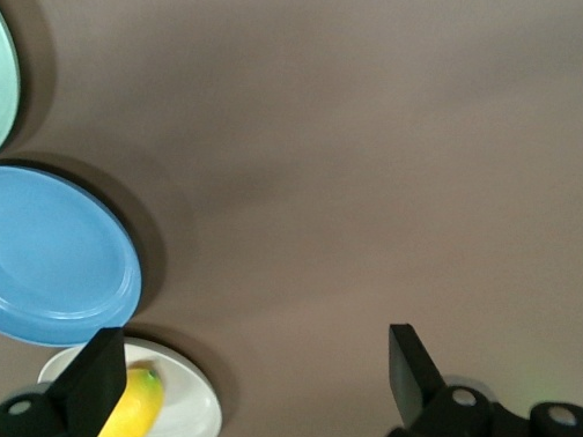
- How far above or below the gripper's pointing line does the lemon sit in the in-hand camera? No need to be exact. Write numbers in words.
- two hundred thirteen millimetres down
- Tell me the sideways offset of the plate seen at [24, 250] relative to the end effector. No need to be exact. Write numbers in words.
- two hundred twenty-nine millimetres left
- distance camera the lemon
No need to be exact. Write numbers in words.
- four hundred thirty-two millimetres
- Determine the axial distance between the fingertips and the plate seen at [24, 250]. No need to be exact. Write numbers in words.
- two hundred forty-three millimetres
